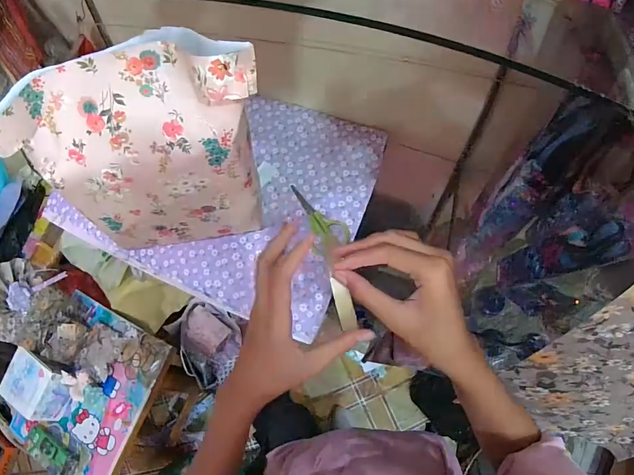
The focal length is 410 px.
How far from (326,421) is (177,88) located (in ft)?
4.300

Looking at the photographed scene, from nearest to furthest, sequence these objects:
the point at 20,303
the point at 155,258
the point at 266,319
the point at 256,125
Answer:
1. the point at 266,319
2. the point at 155,258
3. the point at 256,125
4. the point at 20,303

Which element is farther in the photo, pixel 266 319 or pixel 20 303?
pixel 20 303

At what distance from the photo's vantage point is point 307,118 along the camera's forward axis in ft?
2.013

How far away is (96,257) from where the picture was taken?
101.7cm

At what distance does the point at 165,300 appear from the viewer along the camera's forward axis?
1.129 metres

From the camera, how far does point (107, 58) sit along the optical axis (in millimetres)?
292

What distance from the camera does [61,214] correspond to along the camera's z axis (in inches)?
23.01

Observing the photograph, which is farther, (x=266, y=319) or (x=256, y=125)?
(x=256, y=125)

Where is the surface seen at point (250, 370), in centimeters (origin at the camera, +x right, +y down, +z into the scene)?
(-5.4, 11.3, 33.0)

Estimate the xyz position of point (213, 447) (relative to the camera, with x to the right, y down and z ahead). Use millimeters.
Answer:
(-93, 202, 341)

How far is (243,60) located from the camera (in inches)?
10.97

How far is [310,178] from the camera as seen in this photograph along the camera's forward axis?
584 mm

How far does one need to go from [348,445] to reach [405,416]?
3.268ft

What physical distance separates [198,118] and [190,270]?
26.3 cm

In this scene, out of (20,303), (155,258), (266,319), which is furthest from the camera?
(20,303)

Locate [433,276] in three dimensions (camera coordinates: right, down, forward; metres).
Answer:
(0.083, 0.029, 0.283)

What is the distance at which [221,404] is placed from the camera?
1.117 feet

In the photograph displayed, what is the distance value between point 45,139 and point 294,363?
314 mm

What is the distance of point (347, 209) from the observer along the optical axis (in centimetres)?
56.1

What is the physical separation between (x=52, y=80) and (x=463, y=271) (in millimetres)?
661

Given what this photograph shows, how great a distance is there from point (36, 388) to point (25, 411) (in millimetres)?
88
